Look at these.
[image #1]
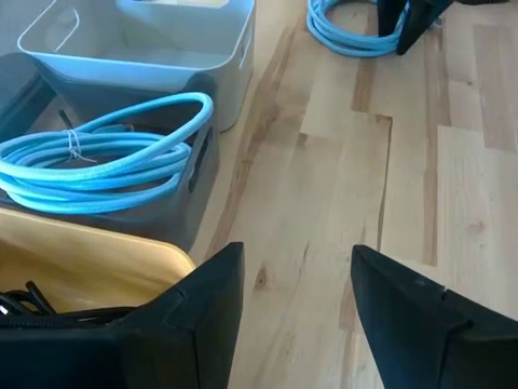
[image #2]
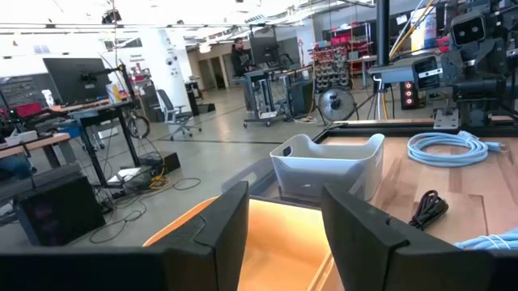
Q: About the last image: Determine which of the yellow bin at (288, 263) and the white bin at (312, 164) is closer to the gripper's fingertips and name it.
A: yellow bin
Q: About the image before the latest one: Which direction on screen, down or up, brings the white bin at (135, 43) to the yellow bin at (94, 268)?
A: down
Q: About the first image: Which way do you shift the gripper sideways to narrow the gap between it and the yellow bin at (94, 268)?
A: left
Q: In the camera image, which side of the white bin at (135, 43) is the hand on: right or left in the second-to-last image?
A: right
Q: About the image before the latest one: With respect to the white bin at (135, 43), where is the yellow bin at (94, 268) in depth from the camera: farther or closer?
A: closer
